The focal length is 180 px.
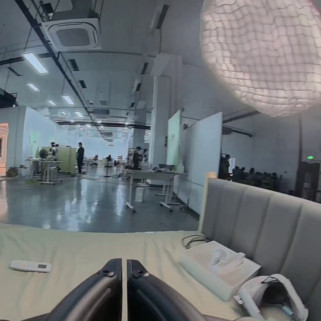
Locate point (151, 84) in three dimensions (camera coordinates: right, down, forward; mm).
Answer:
(-247, -3143, 6968)

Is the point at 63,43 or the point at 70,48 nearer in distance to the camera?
the point at 63,43

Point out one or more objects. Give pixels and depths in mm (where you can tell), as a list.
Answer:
- grey headboard (308, 239)
- white remote (30, 266): 437 mm
- sheet (82, 248): 685 mm
- headset (272, 303)
- white open box (219, 266): 546 mm

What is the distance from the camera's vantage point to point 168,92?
6393 millimetres

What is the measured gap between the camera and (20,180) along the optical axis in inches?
185.94

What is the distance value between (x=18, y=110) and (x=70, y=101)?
225.2 cm

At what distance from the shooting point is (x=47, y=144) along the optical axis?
628.8cm

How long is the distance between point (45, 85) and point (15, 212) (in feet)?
20.036

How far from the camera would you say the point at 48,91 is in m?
6.194

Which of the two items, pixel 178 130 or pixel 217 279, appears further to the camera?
pixel 178 130

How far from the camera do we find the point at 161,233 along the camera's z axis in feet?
3.350

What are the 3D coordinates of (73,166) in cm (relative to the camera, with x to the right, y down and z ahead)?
(-331.4, 16.4, 622.5)

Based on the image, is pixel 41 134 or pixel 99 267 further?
pixel 41 134

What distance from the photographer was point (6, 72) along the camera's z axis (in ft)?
14.853

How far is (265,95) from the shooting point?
933 millimetres

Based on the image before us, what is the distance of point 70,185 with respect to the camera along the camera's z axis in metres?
4.898

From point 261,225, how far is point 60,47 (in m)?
4.349

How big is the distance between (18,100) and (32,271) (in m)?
8.209
